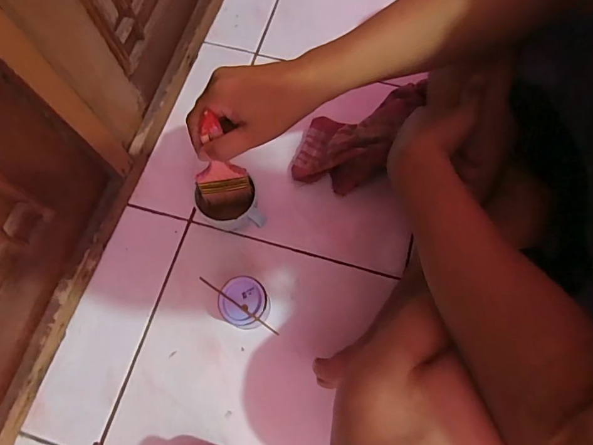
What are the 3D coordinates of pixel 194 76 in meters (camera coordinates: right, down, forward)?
(-0.159, -0.226, 0.594)

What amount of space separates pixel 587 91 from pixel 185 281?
542 millimetres

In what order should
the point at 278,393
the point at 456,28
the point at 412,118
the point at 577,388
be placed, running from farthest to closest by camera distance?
1. the point at 278,393
2. the point at 412,118
3. the point at 456,28
4. the point at 577,388

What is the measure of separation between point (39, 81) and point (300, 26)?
41.4 centimetres

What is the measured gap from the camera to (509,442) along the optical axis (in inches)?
9.84

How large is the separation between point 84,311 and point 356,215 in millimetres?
406

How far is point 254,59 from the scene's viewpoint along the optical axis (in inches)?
24.26

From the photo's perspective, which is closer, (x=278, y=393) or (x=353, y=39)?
(x=353, y=39)

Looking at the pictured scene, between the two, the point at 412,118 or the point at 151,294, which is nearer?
the point at 412,118

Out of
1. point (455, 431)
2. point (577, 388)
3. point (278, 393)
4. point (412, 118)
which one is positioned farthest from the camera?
point (278, 393)

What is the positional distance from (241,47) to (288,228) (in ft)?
1.04

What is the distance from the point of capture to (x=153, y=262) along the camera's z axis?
51.0 centimetres

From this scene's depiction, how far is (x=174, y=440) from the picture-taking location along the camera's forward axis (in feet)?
1.44

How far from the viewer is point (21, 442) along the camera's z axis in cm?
44.1

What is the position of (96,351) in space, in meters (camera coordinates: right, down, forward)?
(-0.250, 0.161, 0.479)

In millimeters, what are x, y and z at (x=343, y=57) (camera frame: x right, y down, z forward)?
(41, -145, 338)

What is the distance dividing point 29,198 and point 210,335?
0.812 ft

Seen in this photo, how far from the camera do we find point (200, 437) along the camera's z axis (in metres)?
0.44

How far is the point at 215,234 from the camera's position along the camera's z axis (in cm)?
52.0

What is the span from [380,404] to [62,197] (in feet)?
1.29

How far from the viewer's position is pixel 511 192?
436 millimetres

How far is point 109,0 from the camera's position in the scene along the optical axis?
1.374 feet

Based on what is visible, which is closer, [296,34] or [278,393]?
[278,393]
